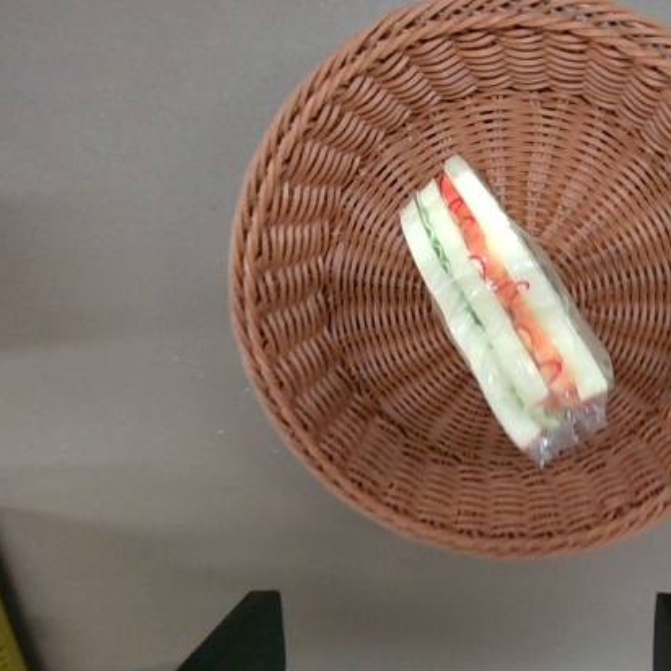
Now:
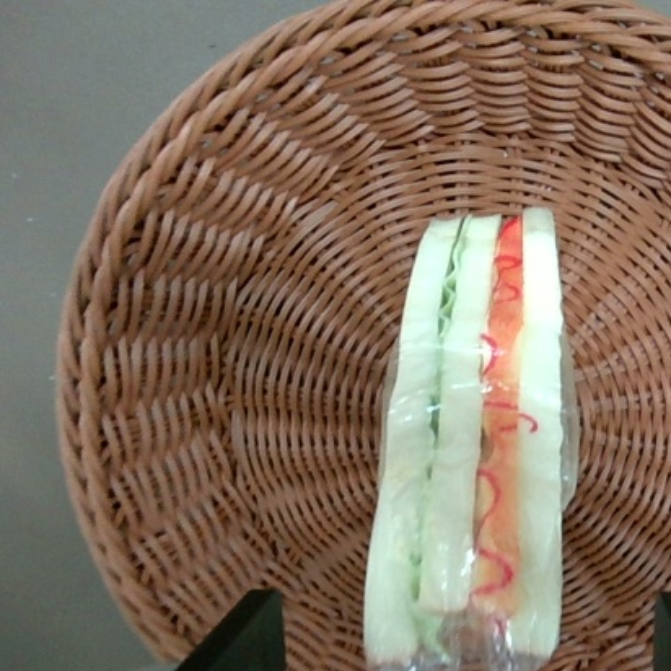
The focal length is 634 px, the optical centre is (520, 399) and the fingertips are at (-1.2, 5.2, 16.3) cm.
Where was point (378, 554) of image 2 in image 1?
[491, 397]
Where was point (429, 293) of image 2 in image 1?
[426, 255]
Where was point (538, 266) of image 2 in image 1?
[472, 194]
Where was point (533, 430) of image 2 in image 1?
[527, 287]
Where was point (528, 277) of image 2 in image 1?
[471, 205]
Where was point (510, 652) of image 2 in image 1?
[584, 400]
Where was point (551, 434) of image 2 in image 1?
[538, 281]
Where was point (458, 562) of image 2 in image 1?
[532, 377]
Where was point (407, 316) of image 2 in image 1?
[425, 274]
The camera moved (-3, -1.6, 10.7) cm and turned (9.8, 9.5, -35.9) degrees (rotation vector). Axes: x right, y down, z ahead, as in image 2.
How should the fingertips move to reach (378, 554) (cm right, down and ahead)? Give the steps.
Match in image 1: (491, 397)
Lens distortion: small
With the camera's turn undone = (491, 397) rotated by (-9.8, -9.5, 35.9) degrees = (363, 451)
Shift in y = 451 - 554 = -103 px
Pixels from centre = 451 - 399 = 52 px
Depth = (focal length * move down - pixels from centre * move ahead) / shift = (634 * (-1.6) - 52 * 10.7) / (-103) = (-1014.4 - 556.4) / (-103) = -1570.8 / (-103) = 15.3 cm
Right of the camera = (x - centre x) * depth / focal length = (378 - 520) * 15.3 / 634 = -3.4 cm
Down from the camera = (y - centre y) * depth / focal length = (554 - 399) * 15.3 / 634 = 3.7 cm
Offset = (right, down, depth) - fingertips = (-3.4, 3.7, 15.3) - (-1.2, 5.2, 16.3) = (-2.2, -1.5, -1.0) cm
Between the fingers? maybe
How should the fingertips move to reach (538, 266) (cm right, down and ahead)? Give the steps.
Match in image 1: (472, 194)
Lens distortion: small
With the camera's turn undone = (472, 194) rotated by (-9.8, -9.5, 35.9) degrees = (469, 280)
Shift in x = 469 - 538 = -69 px
Pixels from centre = 469 - 520 = -51 px
Depth = (focal length * move right - pixels from centre * move ahead) / shift = (634 * (-3) - (-51) * 10.7) / (-69) = (-1902 - (-545.7)) / (-69) = -1356.3 / (-69) = 19.7 cm
Right of the camera = (x - centre x) * depth / focal length = (538 - 520) * 19.7 / 634 = 0.6 cm
Down from the camera = (y - centre y) * depth / focal length = (266 - 399) * 19.7 / 634 = -4.1 cm
Offset = (right, down, depth) - fingertips = (0.6, -4.1, 19.7) - (-1.2, 5.2, 16.3) = (1.8, -9.3, 3.4) cm
Between the fingers? no
